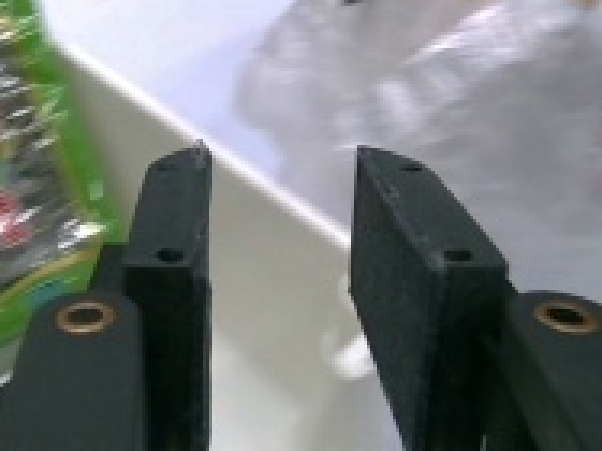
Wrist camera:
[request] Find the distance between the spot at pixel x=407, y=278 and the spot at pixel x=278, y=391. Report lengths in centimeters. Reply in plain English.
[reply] The direct distance between the spot at pixel x=407, y=278 and the spot at pixel x=278, y=391 works out to 16.6 cm.
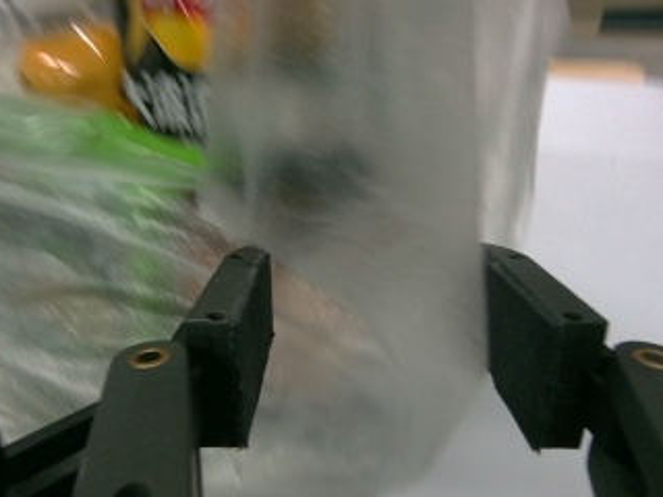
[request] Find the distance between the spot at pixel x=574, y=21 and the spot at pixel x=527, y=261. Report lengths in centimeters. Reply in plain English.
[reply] The direct distance between the spot at pixel x=574, y=21 and the spot at pixel x=527, y=261 works out to 149.6 cm.
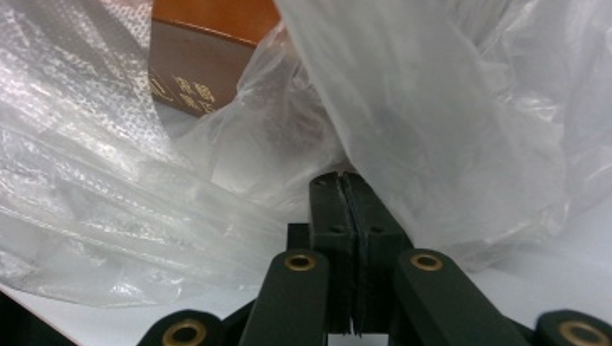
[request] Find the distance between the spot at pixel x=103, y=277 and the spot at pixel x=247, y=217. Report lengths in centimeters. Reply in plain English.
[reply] The direct distance between the spot at pixel x=103, y=277 and the spot at pixel x=247, y=217 works out to 6.0 cm.
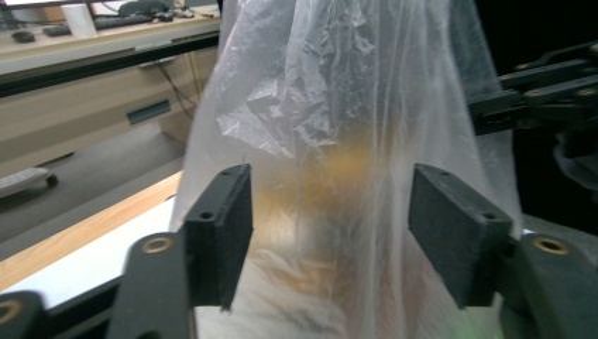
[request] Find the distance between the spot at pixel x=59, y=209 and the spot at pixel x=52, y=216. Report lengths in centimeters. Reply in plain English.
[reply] The direct distance between the spot at pixel x=59, y=209 and the spot at pixel x=52, y=216 works out to 5.1 cm.
